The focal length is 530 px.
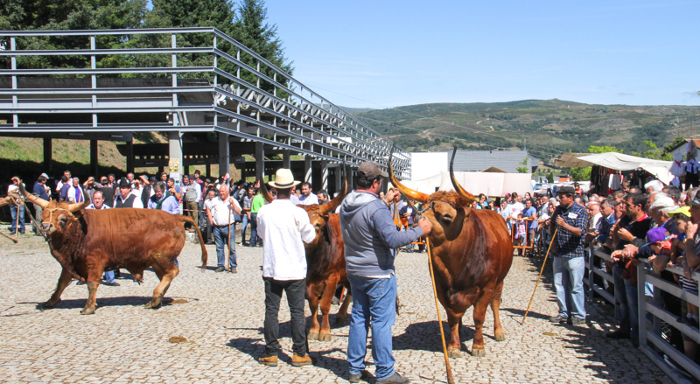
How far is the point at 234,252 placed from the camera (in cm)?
1202

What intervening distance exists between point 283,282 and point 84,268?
4084 millimetres

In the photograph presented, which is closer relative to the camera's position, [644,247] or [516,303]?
[644,247]

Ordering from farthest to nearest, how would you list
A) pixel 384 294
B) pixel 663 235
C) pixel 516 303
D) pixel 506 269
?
pixel 516 303, pixel 506 269, pixel 663 235, pixel 384 294

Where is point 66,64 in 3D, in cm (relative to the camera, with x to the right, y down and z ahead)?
(-1631, -736, 3078)

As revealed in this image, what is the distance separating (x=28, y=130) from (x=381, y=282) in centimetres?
1795

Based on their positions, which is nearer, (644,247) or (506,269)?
(644,247)

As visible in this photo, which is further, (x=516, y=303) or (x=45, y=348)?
(x=516, y=303)

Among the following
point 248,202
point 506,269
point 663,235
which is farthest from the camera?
point 248,202

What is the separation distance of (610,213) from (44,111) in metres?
17.7

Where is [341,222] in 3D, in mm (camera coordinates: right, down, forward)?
(-81, 298, 5191)

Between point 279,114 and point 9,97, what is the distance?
33.1ft

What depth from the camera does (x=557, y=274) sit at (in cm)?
765

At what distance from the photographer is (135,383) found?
4.93 m

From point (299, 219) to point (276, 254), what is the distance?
0.43 metres

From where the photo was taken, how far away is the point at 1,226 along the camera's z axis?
1802 centimetres

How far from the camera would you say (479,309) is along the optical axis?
6059mm

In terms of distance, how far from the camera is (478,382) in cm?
505

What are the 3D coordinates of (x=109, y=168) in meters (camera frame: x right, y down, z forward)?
(-14.22, -1.40, 31.62)

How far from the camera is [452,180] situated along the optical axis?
5.30 m

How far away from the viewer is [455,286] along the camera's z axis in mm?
5852

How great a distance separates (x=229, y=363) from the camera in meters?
5.60

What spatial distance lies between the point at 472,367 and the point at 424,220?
5.69 feet
